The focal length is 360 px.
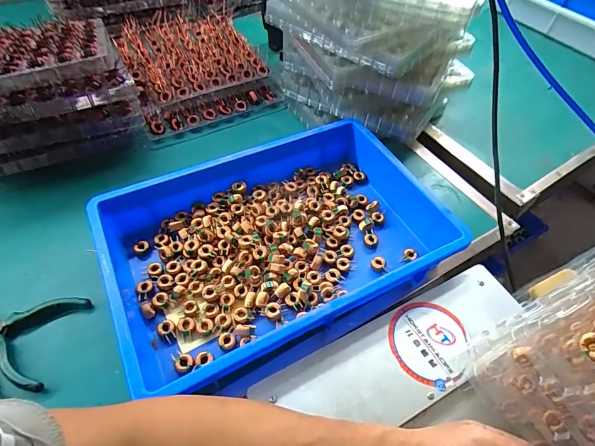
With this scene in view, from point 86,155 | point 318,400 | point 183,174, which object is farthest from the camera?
point 86,155

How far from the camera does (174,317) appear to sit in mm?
451

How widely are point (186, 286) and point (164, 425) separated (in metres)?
0.20

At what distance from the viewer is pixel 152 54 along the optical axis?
75.9 cm

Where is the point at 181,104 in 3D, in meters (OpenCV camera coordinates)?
(-0.217, -0.223, 0.669)

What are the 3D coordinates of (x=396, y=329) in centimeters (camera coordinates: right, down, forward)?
(11.7, 12.6, 42.2)

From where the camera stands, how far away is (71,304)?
0.46 m

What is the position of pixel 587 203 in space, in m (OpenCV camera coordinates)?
(1.250, -0.084, 1.522)

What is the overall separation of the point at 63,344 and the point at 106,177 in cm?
29.5

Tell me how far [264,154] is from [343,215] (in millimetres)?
156

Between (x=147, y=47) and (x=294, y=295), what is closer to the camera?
(x=294, y=295)

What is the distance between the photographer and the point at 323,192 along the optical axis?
58.0 cm

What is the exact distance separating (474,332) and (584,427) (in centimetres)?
13.0

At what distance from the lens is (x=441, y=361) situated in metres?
0.40

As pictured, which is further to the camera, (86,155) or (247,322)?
(86,155)

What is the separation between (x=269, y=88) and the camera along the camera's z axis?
0.75 meters

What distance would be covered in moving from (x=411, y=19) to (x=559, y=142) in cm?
48.8

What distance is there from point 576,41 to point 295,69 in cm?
79.6

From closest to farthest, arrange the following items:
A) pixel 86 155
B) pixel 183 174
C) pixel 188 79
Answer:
pixel 183 174 → pixel 86 155 → pixel 188 79

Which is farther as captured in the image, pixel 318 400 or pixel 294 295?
pixel 294 295

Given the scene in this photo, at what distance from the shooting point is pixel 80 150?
1.911 ft

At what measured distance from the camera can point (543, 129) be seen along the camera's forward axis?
0.78 m

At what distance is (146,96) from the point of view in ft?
2.21
